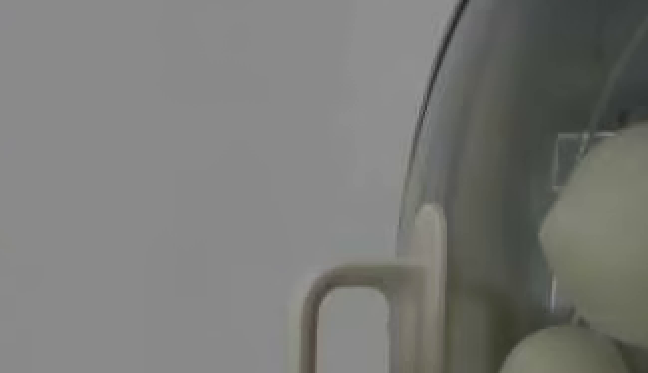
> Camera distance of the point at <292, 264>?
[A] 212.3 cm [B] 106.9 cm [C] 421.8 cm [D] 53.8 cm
D
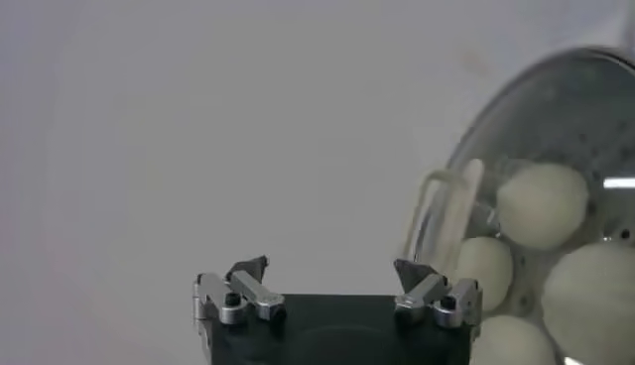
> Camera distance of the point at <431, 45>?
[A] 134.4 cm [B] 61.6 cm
B
